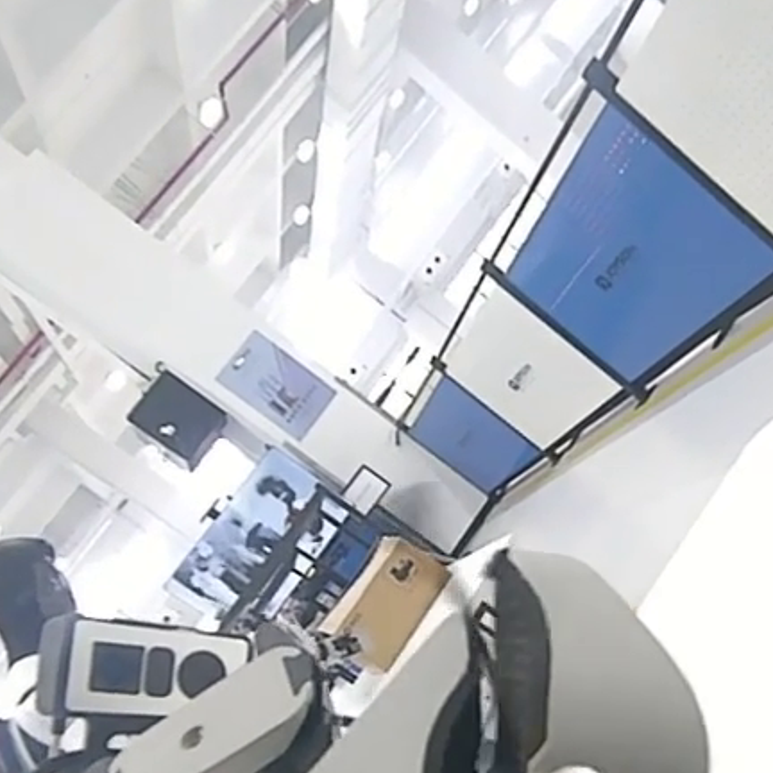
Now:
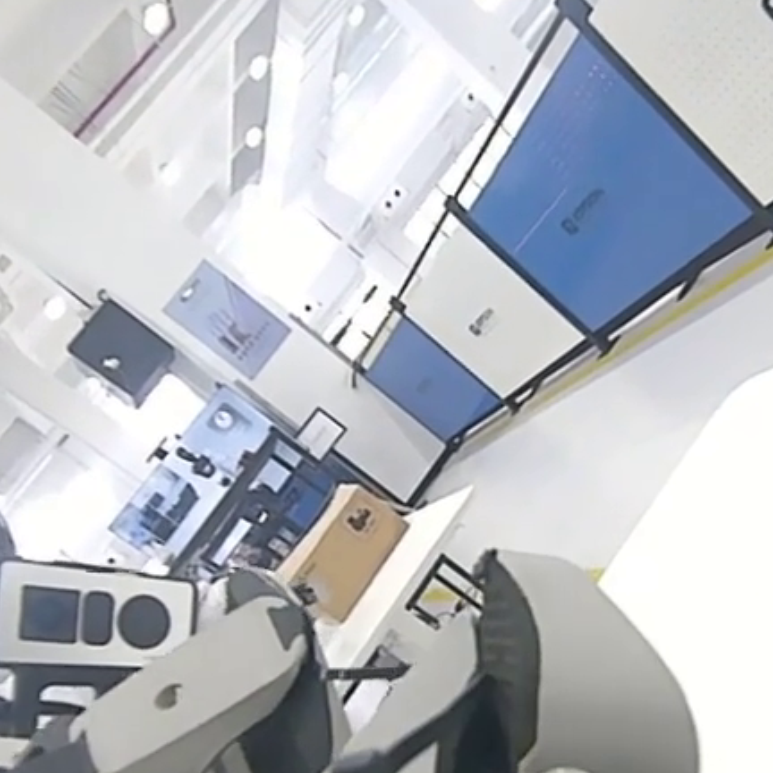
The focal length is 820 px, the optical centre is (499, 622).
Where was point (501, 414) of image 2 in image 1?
[541, 465]
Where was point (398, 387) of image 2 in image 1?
[440, 443]
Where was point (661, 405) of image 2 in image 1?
[700, 451]
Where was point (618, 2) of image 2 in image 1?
[644, 71]
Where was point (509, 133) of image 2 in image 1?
[542, 198]
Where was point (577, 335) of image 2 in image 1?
[614, 386]
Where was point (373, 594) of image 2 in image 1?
[416, 643]
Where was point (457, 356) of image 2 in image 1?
[496, 411]
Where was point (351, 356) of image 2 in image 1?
[395, 415]
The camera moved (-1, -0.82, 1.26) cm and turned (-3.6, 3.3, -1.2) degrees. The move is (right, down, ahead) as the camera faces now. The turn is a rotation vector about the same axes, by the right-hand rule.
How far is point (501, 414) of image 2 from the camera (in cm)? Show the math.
Same point in image 1: (541, 465)
Lens distortion: small
Without the rotation = (541, 465) rotated by (3.6, -3.3, 1.2) degrees = (498, 412)
Disparity in x = 498 - 501 = -3 px, too small to triangulate
Estimated depth: about 521.7 cm
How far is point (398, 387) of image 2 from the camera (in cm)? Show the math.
Same point in image 1: (440, 443)
Lens distortion: small
Without the rotation = (440, 443) rotated by (3.6, -3.3, 1.2) degrees = (395, 385)
Disparity in x = 395 - 398 = -3 px, too small to triangulate
Estimated depth: about 557.7 cm
